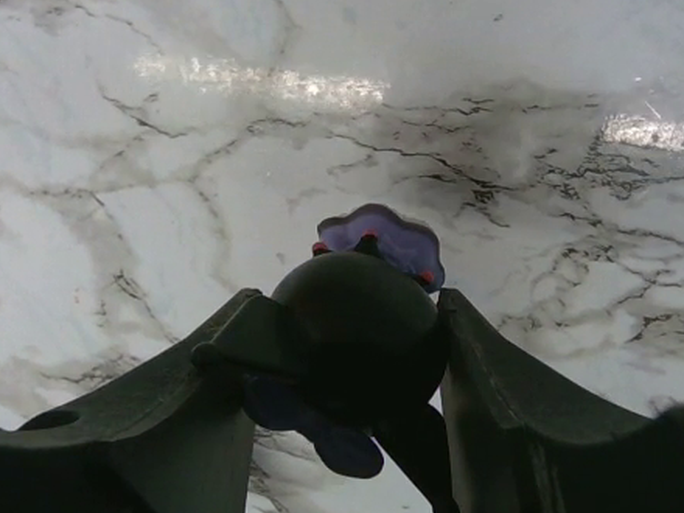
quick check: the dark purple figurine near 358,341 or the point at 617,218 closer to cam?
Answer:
the dark purple figurine near 358,341
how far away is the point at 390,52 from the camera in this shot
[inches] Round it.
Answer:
6 inches
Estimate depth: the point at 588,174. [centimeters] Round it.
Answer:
16 centimeters
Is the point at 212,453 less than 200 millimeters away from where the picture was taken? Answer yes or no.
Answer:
yes
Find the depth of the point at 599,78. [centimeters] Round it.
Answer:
15 centimeters
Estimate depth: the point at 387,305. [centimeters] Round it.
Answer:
12 centimeters
